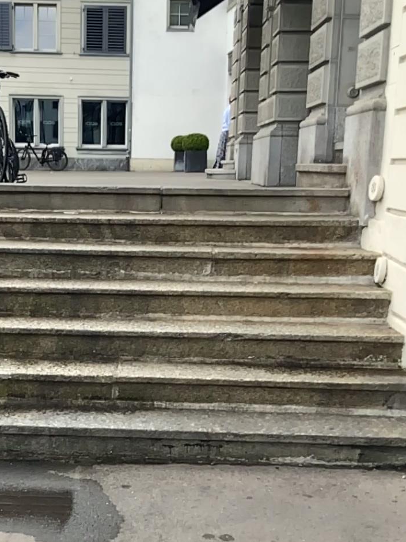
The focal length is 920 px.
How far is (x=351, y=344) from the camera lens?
196 inches

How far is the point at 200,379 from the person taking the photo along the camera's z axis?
456cm

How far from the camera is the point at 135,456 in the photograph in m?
4.18

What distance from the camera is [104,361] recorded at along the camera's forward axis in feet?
15.7

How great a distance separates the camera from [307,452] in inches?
169

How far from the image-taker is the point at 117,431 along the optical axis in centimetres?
418

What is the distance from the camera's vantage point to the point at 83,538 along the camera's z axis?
324 cm

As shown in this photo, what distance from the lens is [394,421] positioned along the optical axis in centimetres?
432
